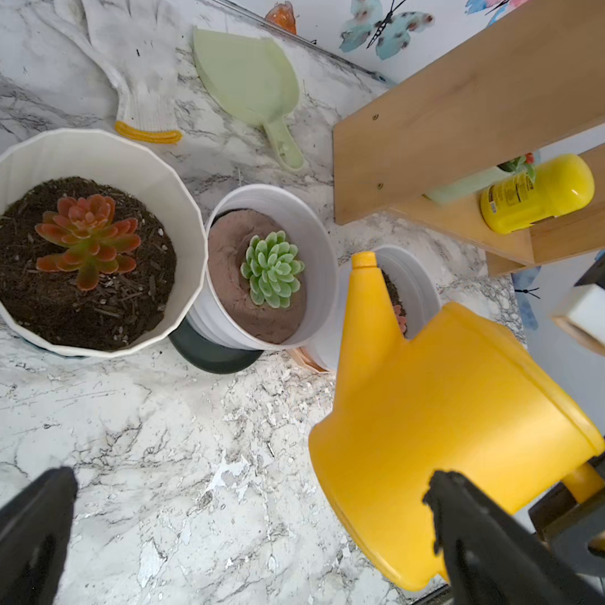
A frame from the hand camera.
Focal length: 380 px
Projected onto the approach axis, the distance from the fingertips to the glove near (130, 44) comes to 412 mm.
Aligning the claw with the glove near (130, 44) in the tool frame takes 132 mm left and 114 mm up.
